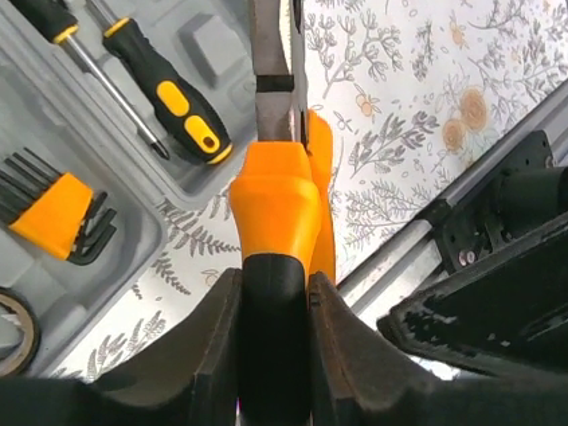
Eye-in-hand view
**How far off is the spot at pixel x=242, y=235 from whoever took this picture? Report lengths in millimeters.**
125 millimeters

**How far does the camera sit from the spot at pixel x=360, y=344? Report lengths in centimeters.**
9.1 centimeters

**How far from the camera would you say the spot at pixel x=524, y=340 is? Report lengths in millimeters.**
142 millimeters

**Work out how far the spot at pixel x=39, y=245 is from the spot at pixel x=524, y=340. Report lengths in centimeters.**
20.1 centimeters

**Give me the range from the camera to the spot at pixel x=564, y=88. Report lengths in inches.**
22.4 inches

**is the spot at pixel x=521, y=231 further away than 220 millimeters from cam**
yes

